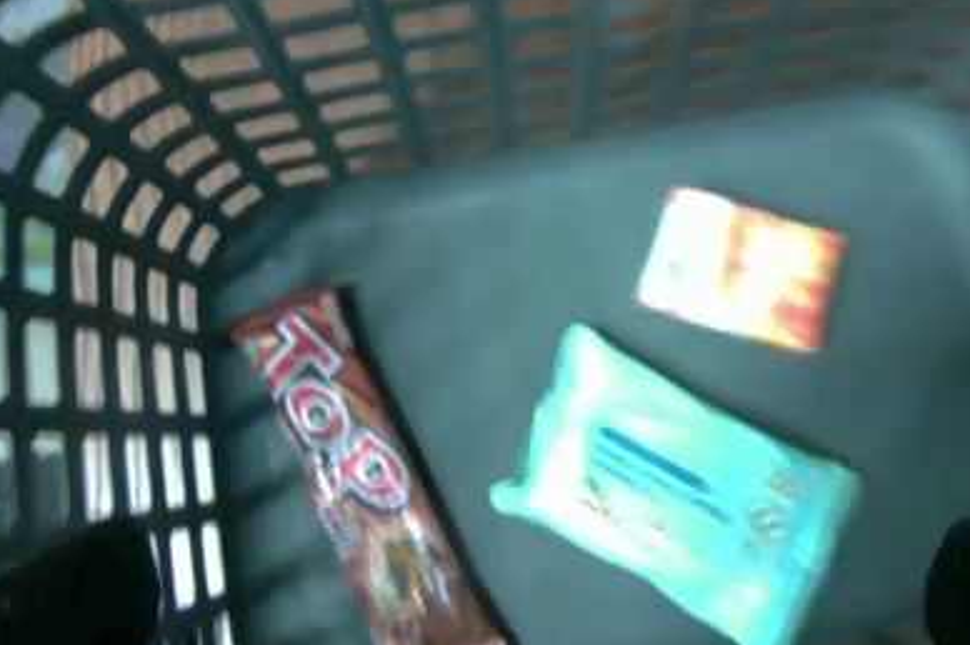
If this photo were mirrored left-to-right, would the red snack wrapper then appear to the left of the pale green packet at (661, 481)?
Answer:
No
If the pale green packet at (661, 481) and the red snack wrapper swapped places, would the pale green packet at (661, 481) end up farther right in the picture?
Answer:
No
